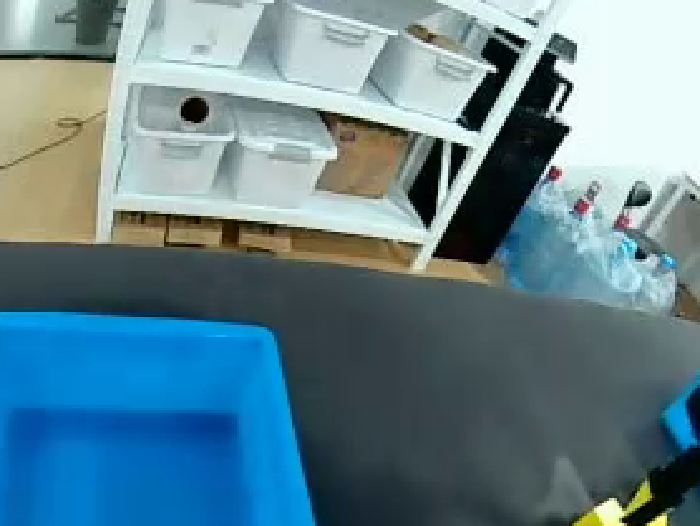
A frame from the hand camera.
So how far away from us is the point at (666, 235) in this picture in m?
2.98 metres

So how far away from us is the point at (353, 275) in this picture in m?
0.49 metres

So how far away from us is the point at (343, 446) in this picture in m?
0.33 metres

